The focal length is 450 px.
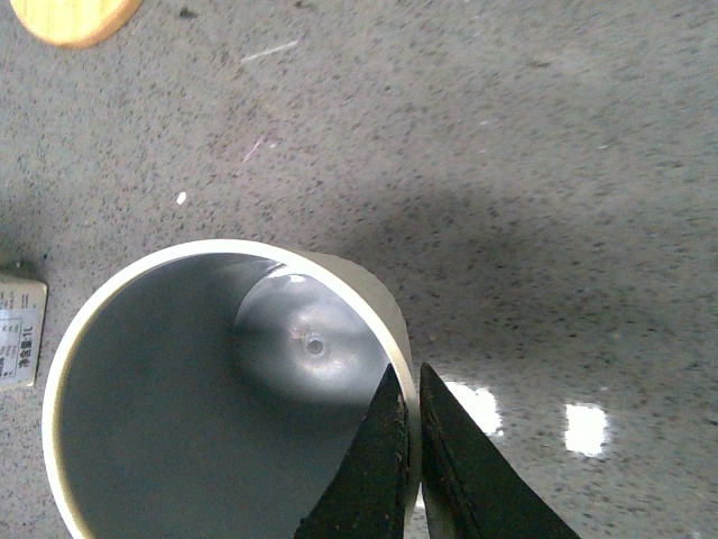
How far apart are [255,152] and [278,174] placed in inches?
0.82

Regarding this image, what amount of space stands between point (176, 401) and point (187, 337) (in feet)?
0.063

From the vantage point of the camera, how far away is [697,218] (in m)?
0.188

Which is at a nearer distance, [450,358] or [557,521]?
[557,521]

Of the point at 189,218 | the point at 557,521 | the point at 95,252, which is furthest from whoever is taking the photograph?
the point at 95,252

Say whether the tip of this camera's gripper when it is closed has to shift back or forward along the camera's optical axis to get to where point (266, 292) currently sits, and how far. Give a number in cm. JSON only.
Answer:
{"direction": "forward", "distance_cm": 6.0}

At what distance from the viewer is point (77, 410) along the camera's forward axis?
9.5cm

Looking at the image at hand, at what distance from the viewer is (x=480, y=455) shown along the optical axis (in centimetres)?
7.1

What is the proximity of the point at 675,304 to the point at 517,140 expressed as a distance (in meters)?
0.100

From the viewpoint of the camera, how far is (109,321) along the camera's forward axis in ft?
0.313

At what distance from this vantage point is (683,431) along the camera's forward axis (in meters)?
0.187

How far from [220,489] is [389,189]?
160 millimetres

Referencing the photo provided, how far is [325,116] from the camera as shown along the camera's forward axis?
0.798 feet

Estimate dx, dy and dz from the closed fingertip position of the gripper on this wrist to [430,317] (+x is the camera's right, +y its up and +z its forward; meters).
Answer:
(0.027, 0.002, 0.121)

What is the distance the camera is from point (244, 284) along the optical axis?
6.08 inches

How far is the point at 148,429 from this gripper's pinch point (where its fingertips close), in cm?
6.6

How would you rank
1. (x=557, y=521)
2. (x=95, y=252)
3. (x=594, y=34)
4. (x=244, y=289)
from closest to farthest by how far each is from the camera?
(x=557, y=521), (x=244, y=289), (x=594, y=34), (x=95, y=252)

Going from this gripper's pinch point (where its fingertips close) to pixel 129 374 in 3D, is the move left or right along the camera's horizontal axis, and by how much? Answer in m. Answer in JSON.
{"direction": "left", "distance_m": 0.065}

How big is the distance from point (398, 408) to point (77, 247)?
11.46 inches

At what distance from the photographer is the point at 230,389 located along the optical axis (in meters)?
0.153

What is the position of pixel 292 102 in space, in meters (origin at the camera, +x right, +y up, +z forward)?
(-0.038, 0.097, 0.250)

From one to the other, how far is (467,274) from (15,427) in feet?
1.043

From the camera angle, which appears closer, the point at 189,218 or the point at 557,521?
the point at 557,521

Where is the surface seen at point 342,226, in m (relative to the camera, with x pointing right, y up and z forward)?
(-0.009, 0.026, 0.238)

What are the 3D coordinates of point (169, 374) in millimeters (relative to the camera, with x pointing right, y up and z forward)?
(-54, -28, 127)

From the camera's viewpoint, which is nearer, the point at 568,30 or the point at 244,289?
the point at 244,289

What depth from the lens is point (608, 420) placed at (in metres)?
0.195
